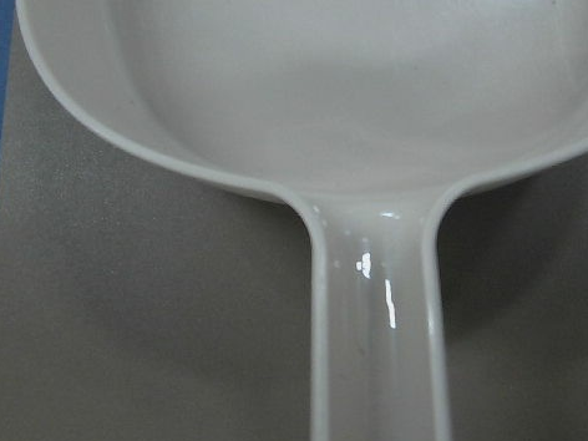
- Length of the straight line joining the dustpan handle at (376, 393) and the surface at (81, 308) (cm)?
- 14.2 centimeters.
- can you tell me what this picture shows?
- it's a close-up of a shiny pale grey plastic item, with a wide, shallow pan part at the top and a channelled handle running down to the bottom of the frame.
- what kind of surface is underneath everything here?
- it's a plain, dark grey surface with a fairly smooth look.
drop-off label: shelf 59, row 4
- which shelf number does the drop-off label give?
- the label says shelf 59.
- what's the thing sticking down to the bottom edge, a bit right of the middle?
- it's a glossy, pale grey handle with raised edges.
